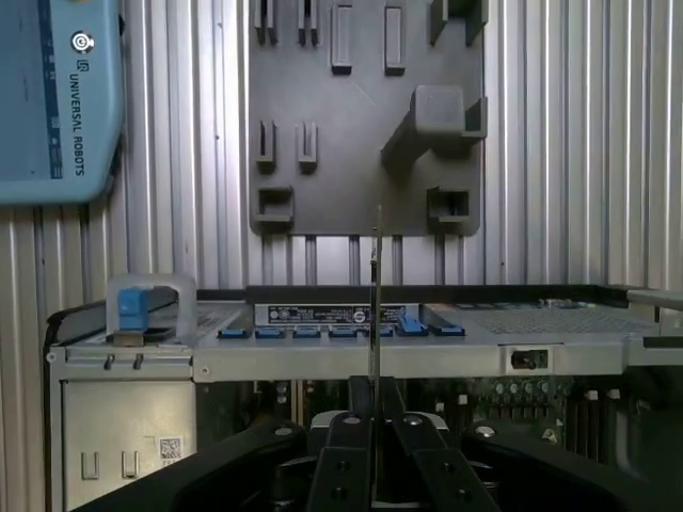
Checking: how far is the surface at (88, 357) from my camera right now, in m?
0.207

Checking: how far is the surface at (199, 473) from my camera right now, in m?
0.082

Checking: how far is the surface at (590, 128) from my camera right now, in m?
0.393

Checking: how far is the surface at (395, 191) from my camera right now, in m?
0.376

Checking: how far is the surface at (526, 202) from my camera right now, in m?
0.392

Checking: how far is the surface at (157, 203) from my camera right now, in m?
0.372

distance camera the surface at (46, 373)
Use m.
0.204

